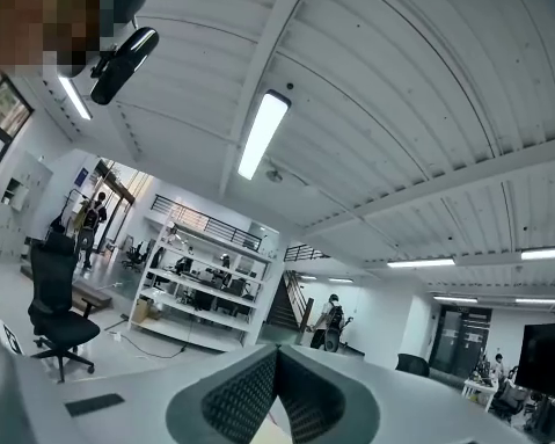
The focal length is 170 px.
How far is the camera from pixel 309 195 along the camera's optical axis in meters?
2.861

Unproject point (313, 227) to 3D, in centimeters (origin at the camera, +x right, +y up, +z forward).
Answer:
(75.7, -11.2, 369.8)

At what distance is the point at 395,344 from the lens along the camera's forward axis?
3.398 meters

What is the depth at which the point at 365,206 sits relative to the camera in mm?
2458

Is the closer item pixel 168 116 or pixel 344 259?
pixel 168 116

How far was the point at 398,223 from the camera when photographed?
8.436ft

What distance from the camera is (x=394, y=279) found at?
438.1 cm

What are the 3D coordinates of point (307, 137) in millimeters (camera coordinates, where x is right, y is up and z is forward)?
(321, 929, 1881)

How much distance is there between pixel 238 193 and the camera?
3553mm

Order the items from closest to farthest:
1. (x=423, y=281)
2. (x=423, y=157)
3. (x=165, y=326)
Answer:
(x=423, y=157) → (x=165, y=326) → (x=423, y=281)

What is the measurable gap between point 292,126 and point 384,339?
536.3cm

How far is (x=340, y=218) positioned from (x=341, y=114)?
1809mm

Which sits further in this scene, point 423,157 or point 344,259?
point 344,259

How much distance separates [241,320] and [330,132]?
3.515m

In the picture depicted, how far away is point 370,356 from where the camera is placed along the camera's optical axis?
12.343ft

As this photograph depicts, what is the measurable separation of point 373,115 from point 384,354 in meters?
5.348

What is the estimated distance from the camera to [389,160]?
171.2cm

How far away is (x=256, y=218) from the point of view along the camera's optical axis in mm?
3784

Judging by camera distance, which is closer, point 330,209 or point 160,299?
point 160,299

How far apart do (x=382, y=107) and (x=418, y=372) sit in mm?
2142

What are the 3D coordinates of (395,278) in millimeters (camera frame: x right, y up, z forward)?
(3454, -1526, 4364)

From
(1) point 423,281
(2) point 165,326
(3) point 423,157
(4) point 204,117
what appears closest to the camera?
(3) point 423,157

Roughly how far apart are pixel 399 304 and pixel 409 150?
169.40 inches
